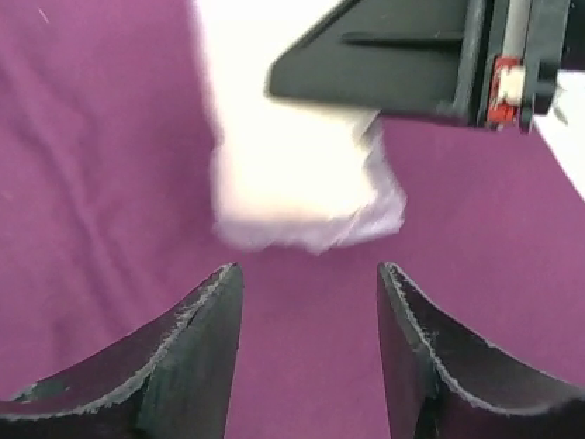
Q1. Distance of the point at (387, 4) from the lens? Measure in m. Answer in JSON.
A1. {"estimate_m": 0.175}

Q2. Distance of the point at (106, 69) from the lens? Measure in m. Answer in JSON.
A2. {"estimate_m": 0.303}

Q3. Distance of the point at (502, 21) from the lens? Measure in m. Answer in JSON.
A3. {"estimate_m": 0.154}

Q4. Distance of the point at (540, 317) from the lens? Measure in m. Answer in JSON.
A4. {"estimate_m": 0.346}

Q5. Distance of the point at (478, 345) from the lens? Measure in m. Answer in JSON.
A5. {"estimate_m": 0.090}

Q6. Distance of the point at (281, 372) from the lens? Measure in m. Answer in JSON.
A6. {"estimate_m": 0.289}

